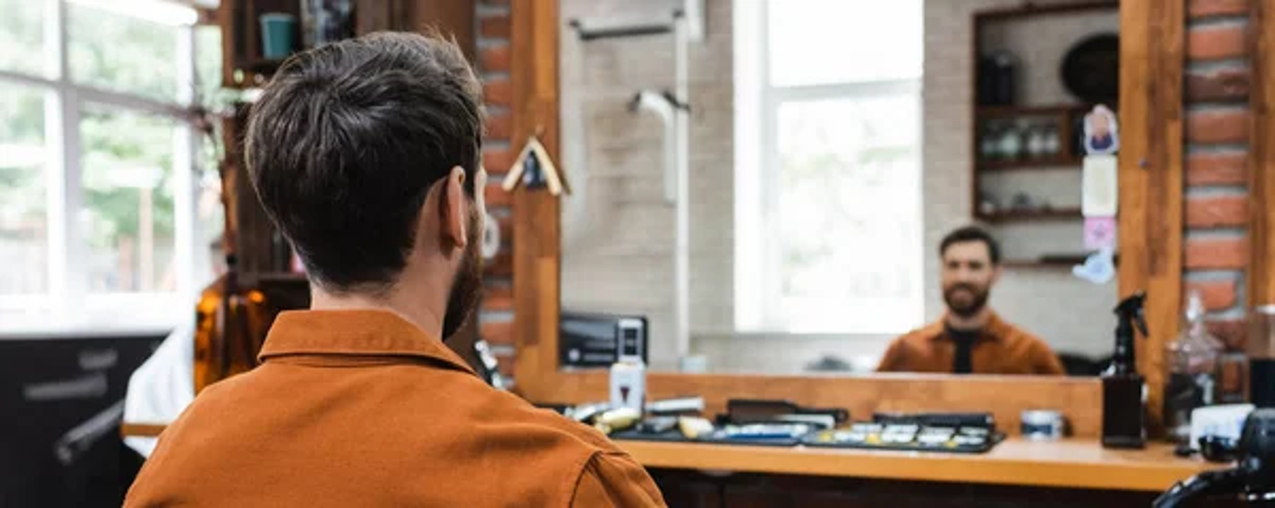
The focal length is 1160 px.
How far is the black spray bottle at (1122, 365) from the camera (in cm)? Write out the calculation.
Edges: (1128, 295), (1125, 449)
Real size ≈ 28.8 cm
Size in pixels = √((1128 - 1125)² + (449 - 295)²) = 154 px
Distance = focal length × real size / size in pixels = 1160 × 28.8 / 154 = 216.9 cm
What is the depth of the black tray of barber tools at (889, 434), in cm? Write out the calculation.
Edges: (804, 438), (1001, 437)
Real size ≈ 37.7 cm
Size in pixels = √((1001 - 804)² + (438 - 437)²) = 197 px
Distance = focal length × real size / size in pixels = 1160 × 37.7 / 197 = 222.0 cm
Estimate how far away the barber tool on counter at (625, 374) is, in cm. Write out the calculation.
Edges: (629, 317), (626, 409)
Real size ≈ 19.9 cm
Size in pixels = √((629 - 626)² + (409 - 317)²) = 92 px
Distance = focal length × real size / size in pixels = 1160 × 19.9 / 92 = 250.9 cm
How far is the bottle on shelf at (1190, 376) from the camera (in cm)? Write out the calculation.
Edges: (1200, 294), (1178, 443)
Real size ≈ 28.7 cm
Size in pixels = √((1200 - 1178)² + (443 - 294)²) = 151 px
Distance = focal length × real size / size in pixels = 1160 × 28.7 / 151 = 220.5 cm
